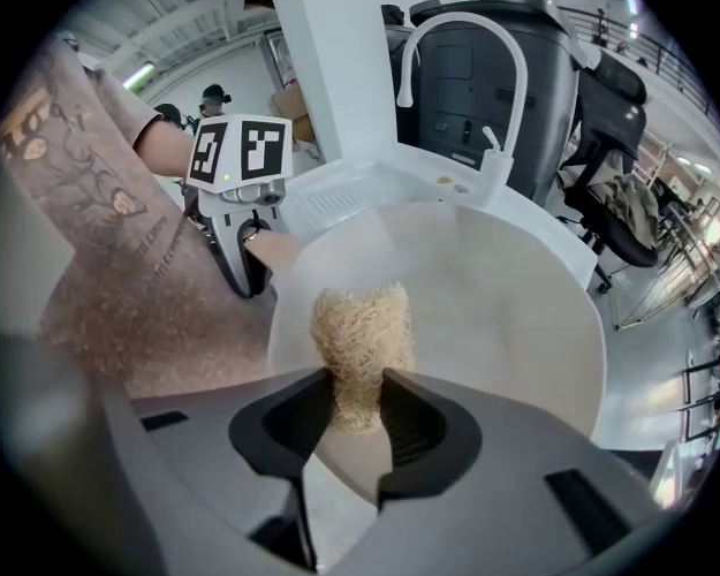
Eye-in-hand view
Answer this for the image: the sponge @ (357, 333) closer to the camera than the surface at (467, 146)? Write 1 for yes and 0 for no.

1

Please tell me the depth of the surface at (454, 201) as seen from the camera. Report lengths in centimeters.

35.3 centimeters or so.

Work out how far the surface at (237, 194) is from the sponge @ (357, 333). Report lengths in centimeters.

About 16.6 centimeters, straight-line.

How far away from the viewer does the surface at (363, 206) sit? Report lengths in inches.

Roughly 16.9 inches.

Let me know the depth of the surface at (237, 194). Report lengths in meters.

Depth: 0.133 meters.

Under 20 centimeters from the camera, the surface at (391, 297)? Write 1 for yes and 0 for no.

1

